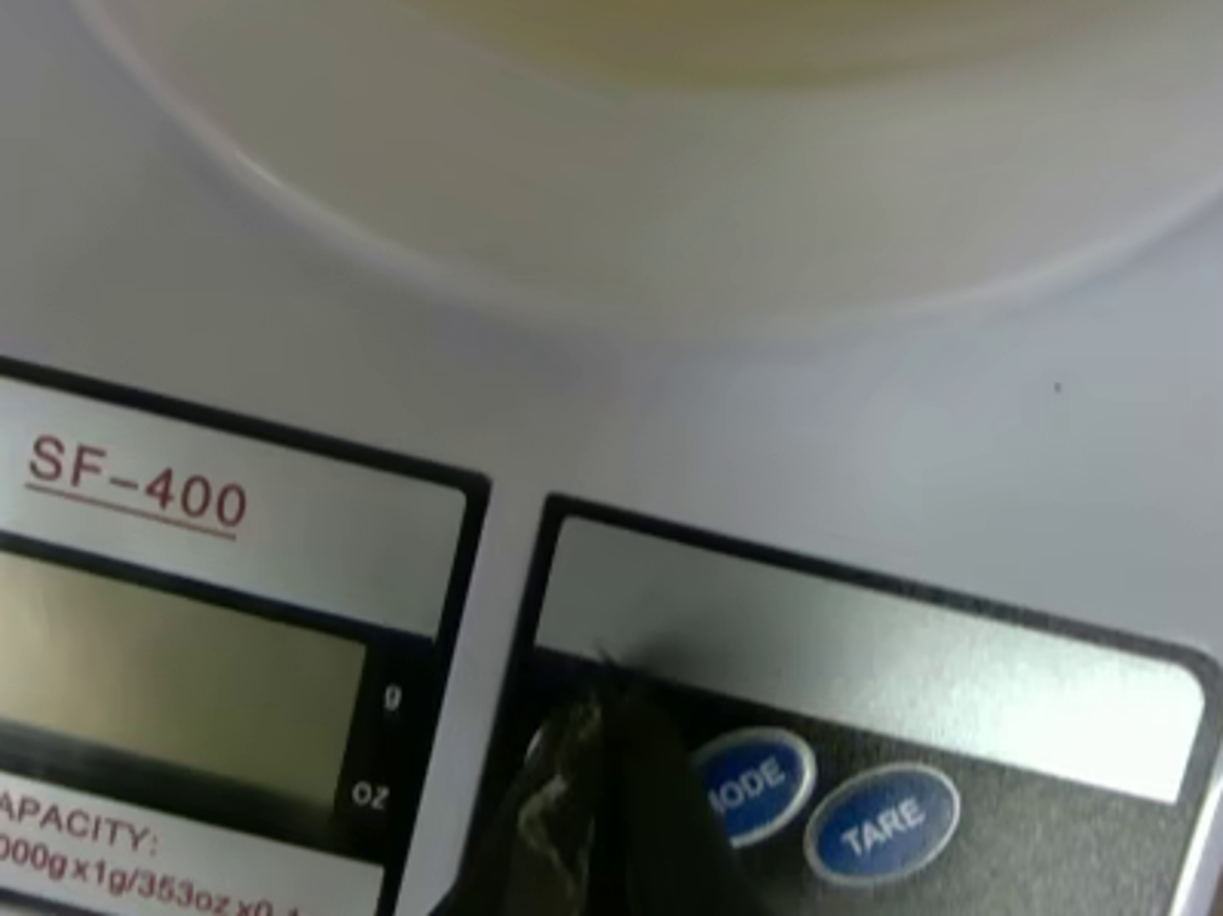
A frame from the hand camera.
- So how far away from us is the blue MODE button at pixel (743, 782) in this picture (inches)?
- Somewhere near 3.9 inches.
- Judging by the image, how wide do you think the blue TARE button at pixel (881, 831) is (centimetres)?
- Close to 1.1 centimetres.
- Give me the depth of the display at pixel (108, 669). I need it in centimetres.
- That's 10.0 centimetres.
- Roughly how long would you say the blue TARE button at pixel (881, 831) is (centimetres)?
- It's 1.6 centimetres long.
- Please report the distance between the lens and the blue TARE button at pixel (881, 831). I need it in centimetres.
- Looks like 9.8 centimetres.
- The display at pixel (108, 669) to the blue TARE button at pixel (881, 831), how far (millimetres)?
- Looks like 79 millimetres.
